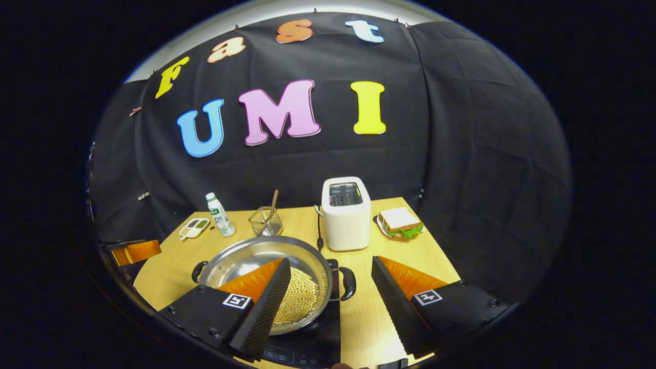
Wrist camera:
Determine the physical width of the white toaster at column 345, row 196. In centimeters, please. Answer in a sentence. Width-wise, the white toaster at column 345, row 196 comes in at 11.4 centimeters.
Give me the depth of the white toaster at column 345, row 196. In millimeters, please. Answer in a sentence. The estimated depth of the white toaster at column 345, row 196 from the camera is 452 millimeters.
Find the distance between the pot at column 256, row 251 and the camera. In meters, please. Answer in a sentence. The estimated depth of the pot at column 256, row 251 from the camera is 0.343 meters.
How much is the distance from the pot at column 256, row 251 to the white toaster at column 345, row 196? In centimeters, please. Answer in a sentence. The direct distance between the pot at column 256, row 251 and the white toaster at column 345, row 196 works out to 28.8 centimeters.
